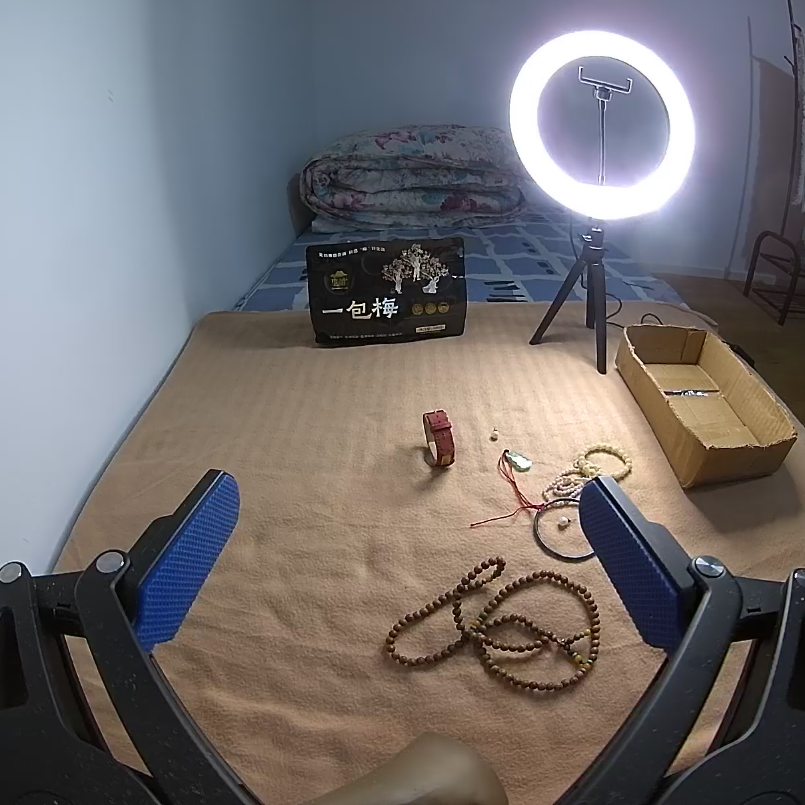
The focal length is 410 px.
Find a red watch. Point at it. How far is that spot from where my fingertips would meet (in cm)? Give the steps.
Where the fingertips would meet: pixel (404, 466), depth ≈ 13.1 cm
Red watch: pixel (438, 430), depth ≈ 39.3 cm
Ahead = object depth - fingertip depth = 39.3 - 13.1 = 26.2 cm
Right of the fingertips ≈ 3.3 cm
Down from the fingertips ≈ 3.4 cm
Total distance = √(ahead² + right² + down²) = √(26.2² + 3.3² + 3.4²) = 26.6 cm
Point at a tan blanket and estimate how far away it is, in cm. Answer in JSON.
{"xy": [350, 536], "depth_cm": 34.4}
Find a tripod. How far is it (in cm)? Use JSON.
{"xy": [590, 258], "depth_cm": 52.9}
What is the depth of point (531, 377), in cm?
54.3
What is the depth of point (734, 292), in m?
1.628
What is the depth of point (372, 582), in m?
0.304
